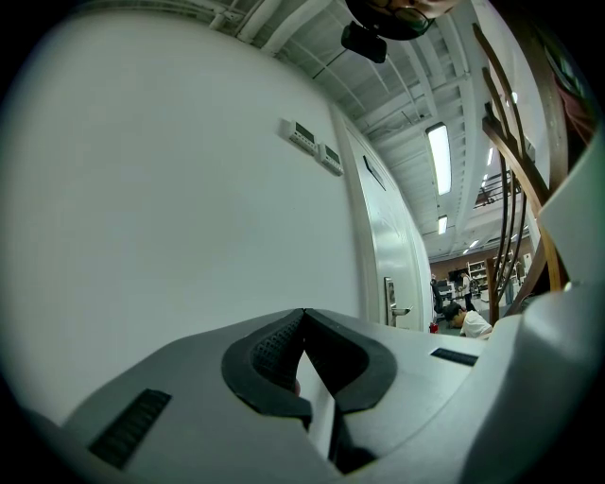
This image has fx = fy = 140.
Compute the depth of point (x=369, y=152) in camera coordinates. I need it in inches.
I'd estimate 36.7 in.
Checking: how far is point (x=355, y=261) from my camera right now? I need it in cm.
Roughly 35.1 cm from the viewpoint.
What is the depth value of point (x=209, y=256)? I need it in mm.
About 141 mm from the camera.
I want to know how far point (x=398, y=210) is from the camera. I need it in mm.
Its depth is about 1083 mm.
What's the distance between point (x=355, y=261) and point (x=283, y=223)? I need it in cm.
My estimate is 22.5 cm.
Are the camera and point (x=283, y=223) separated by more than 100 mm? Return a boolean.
true
